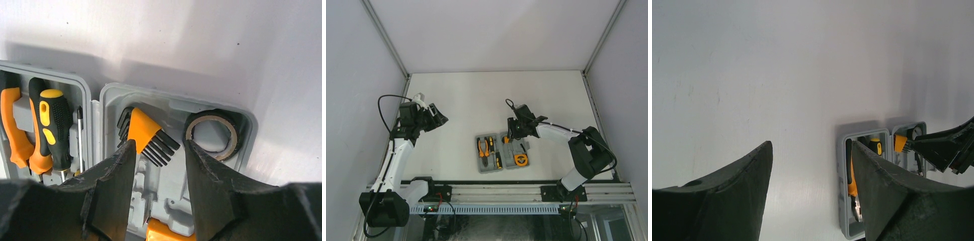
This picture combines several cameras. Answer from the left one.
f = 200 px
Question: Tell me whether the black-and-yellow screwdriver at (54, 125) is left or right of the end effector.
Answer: Left.

